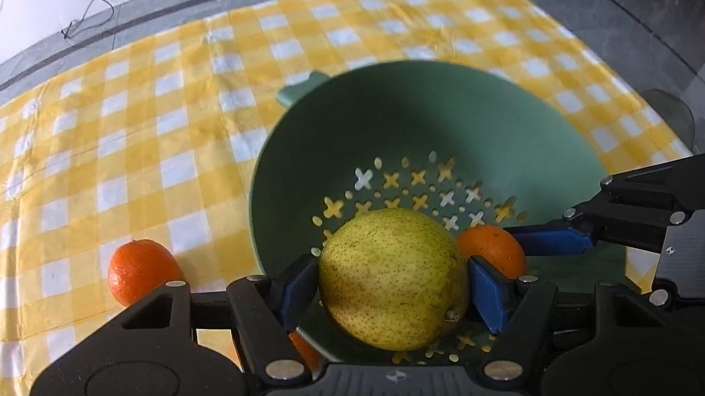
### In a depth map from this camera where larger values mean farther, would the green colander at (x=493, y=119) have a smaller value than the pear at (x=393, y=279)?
no

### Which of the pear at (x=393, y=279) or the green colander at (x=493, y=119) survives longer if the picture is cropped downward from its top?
the pear

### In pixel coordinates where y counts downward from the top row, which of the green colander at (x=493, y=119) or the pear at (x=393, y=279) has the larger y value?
the pear

